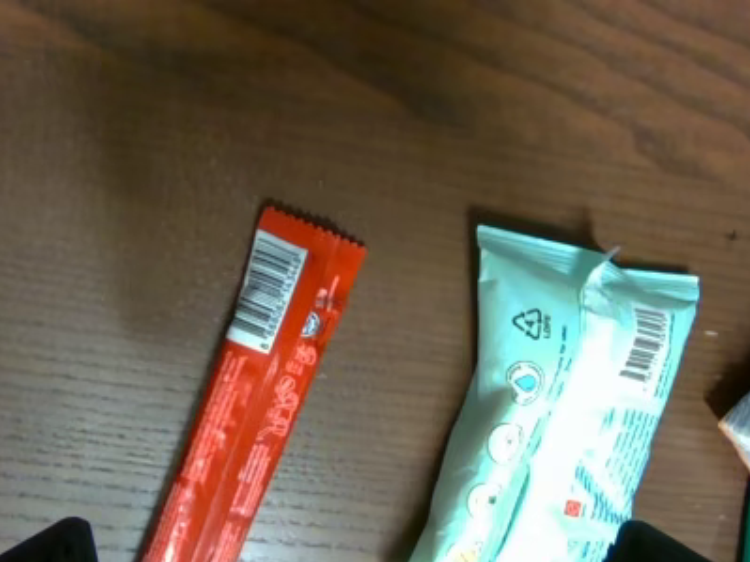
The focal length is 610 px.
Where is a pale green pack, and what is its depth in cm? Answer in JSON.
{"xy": [587, 322], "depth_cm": 18.3}
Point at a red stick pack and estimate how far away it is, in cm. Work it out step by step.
Location: (301, 269)
Opposite edges: (189, 443), (272, 474)
Size in the image = √((272 − 189)² + (474 − 443)²) = 89 px
True size ≈ 2.7 cm
Distance from the camera = focal length × true size ÷ size in the image = 610 × 2.7 ÷ 89 = 18.5 cm
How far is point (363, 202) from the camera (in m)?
0.187
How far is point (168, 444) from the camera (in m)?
0.188
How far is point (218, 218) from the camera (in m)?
0.179
